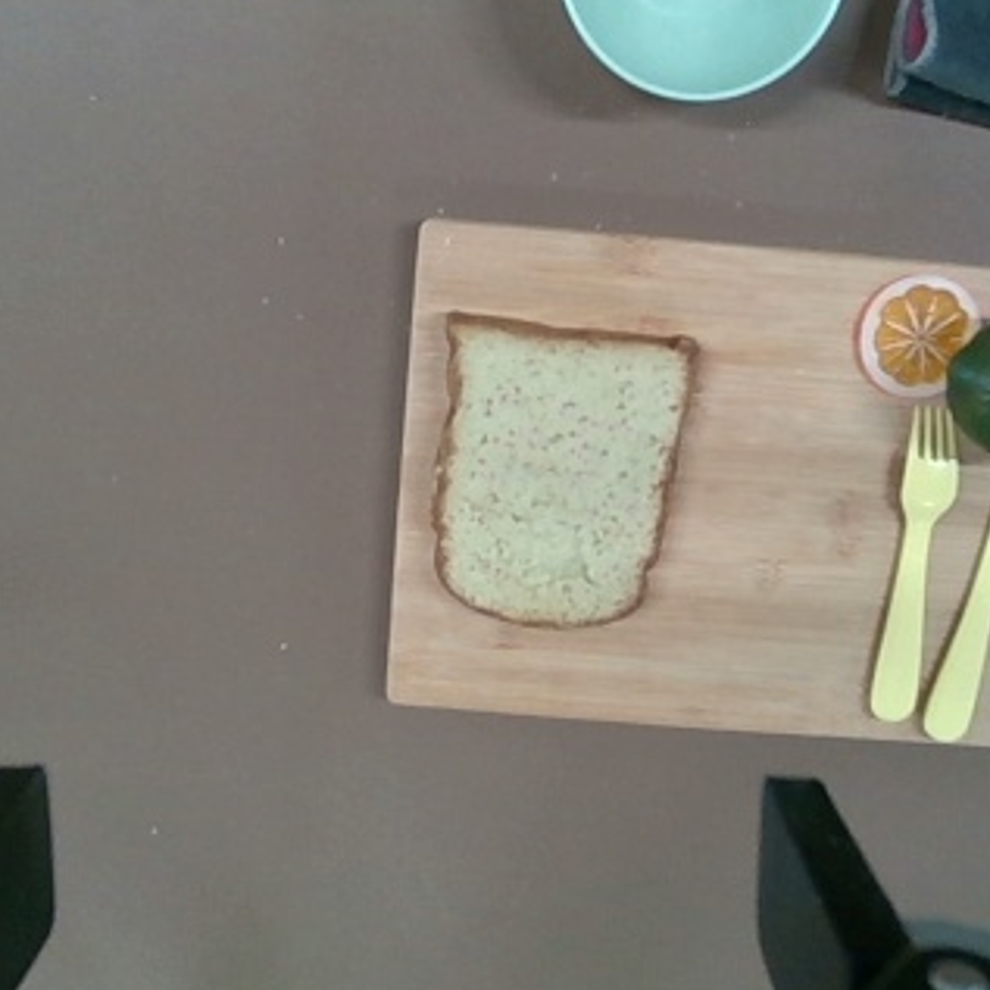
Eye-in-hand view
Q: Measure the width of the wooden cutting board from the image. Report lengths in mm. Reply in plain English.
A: About 236 mm across.
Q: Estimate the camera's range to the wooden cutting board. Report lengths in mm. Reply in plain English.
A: The depth is 592 mm.
